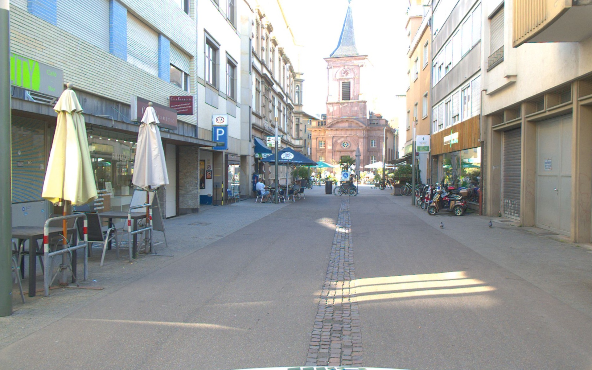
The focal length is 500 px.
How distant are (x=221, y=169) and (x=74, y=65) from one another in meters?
14.0

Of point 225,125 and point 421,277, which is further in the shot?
point 225,125

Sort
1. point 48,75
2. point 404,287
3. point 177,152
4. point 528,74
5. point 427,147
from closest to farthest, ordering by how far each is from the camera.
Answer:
point 404,287, point 48,75, point 528,74, point 177,152, point 427,147

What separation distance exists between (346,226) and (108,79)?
8.60m

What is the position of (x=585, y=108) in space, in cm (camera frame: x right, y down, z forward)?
(667, -165, 1169)

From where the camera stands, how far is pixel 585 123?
1167 centimetres

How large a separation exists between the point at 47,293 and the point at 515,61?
14.3m

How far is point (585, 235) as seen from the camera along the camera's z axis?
38.3 ft

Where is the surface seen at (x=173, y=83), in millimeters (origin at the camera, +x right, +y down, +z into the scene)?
(-4662, -3440, 18270)

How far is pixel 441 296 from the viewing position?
6519 mm

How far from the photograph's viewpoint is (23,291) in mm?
6417

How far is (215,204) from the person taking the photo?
80.9 feet

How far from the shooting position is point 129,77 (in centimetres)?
1365

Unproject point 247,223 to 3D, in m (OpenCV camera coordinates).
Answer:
(-1.72, 1.28, 16.09)

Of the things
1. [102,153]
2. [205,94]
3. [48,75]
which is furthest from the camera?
[205,94]

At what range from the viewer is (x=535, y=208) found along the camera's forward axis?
15224 millimetres

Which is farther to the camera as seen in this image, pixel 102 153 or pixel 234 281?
pixel 102 153

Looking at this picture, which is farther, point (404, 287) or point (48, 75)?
point (48, 75)

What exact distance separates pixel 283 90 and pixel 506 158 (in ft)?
102

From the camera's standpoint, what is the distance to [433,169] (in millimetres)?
31040

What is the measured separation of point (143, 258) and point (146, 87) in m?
7.06

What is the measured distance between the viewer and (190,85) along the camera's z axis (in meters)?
19.6

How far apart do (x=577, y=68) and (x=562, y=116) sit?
2.35 metres
